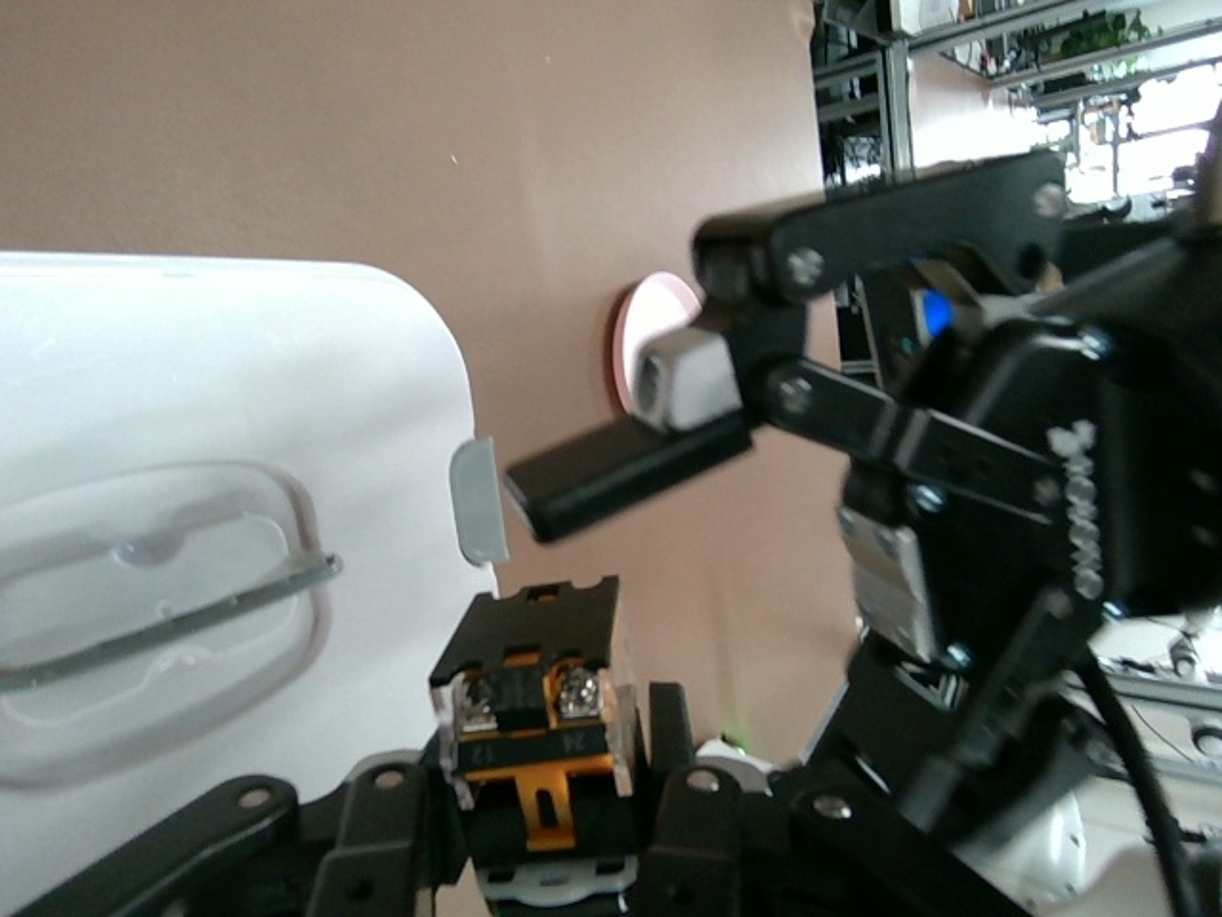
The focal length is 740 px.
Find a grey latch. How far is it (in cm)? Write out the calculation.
Location: (474, 501)
Edges: (468, 441), (485, 564)
Span in pixels = sqrt((485 - 468)^2 + (564 - 441)^2) = 124 px
True span ≈ 6.2 cm
Depth = focal length * true span / span in pixels = 740 * 6.2 / 124 = 37.0 cm
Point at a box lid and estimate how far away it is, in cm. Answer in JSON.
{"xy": [191, 419], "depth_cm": 26.0}
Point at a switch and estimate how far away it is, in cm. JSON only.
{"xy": [531, 711], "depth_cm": 11.2}
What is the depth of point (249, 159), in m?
0.426
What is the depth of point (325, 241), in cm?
46.7
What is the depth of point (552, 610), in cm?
13.6
